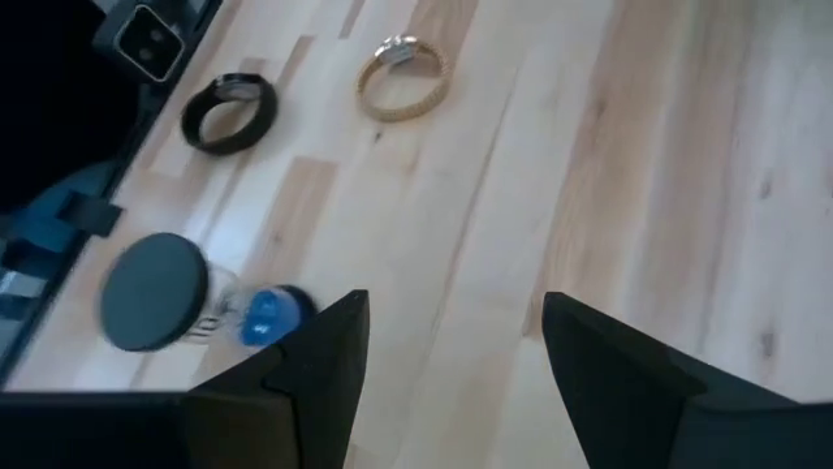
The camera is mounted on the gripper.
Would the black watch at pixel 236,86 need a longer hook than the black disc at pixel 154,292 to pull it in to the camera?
yes
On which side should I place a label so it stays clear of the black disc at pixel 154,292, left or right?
right
